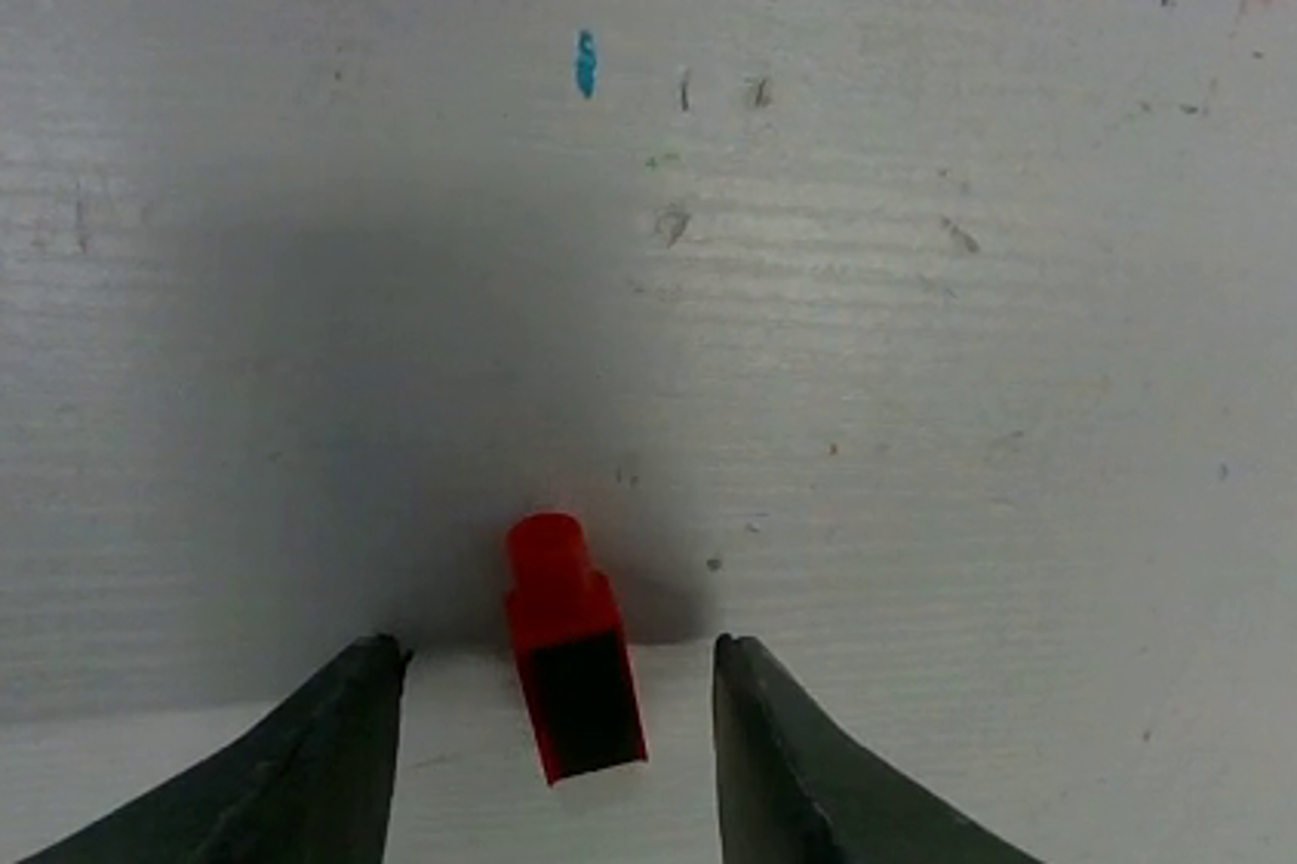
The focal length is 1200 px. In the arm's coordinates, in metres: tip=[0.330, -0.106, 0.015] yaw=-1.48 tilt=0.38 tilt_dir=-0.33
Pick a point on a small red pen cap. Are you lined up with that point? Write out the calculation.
Small red pen cap: pixel (570, 684)
Spot straight below the gripper: (573, 659)
Error right in the picture ≈ -0.001 m
Error up in the picture ≈ 0.001 m
Picture right, in the arm's axes = (cos(yaw), sin(yaw)) = (cos(-1.48), sin(-1.48)) = (0.091, -0.996)
Picture up, in the arm's axes = (-sin(yaw), cos(yaw)) = (0.996, 0.091)
Move = error right × picture right + error up × picture up = -0.001 × (0.091, -0.996) + 0.001 × (0.996, 0.091) = (0.001, 0.001) m
Goal = tip + move = (0.330, -0.106) + (0.001, 0.001) = (0.331, -0.105) m
Distance to move = √(0.001² + 0.001²) = 0.001 m
Lined up (within 0.02 m)? 0.001 < 0.02, so yes
